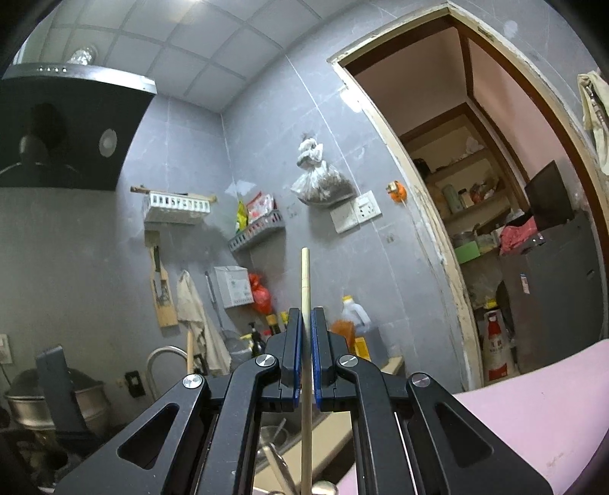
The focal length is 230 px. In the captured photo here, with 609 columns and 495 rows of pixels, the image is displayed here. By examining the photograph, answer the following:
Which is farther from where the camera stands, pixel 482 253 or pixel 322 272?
pixel 482 253

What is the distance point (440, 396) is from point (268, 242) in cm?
98.9

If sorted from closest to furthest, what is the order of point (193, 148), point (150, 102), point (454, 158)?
point (150, 102) < point (193, 148) < point (454, 158)

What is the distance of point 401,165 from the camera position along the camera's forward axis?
680 millimetres

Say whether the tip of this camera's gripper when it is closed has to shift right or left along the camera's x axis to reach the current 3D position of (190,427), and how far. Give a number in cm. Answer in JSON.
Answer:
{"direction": "left", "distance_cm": 3.3}

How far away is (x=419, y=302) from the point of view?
25.53 inches

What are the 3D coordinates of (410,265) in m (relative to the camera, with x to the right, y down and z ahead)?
(0.333, 0.035, 0.669)

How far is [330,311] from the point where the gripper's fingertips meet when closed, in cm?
72.9

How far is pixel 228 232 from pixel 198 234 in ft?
0.524

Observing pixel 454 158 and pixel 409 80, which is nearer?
pixel 409 80

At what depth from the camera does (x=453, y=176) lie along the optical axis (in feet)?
5.326

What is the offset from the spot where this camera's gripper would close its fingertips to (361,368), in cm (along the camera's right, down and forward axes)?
(2.0, 0.5, -5.3)

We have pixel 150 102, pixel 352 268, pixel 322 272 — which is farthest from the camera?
pixel 322 272

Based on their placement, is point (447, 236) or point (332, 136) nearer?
point (447, 236)

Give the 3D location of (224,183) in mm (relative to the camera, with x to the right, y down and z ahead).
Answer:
(-400, -366, 1128)

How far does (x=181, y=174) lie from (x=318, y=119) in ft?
2.152

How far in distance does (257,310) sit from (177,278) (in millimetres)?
352

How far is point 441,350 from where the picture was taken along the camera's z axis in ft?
1.951

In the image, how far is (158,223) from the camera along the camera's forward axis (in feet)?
2.527

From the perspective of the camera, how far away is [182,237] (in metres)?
0.838

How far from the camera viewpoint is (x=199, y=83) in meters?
1.017

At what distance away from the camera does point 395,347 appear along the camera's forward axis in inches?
26.89

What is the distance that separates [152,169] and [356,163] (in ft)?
2.747

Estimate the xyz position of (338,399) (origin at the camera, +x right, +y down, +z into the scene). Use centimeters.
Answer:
(1.2, 4.9, 6.7)

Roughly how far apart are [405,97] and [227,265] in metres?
2.028

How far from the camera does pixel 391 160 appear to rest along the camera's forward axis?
696mm

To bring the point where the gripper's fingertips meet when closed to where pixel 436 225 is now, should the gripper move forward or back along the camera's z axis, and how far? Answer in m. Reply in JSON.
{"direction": "forward", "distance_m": 0.497}
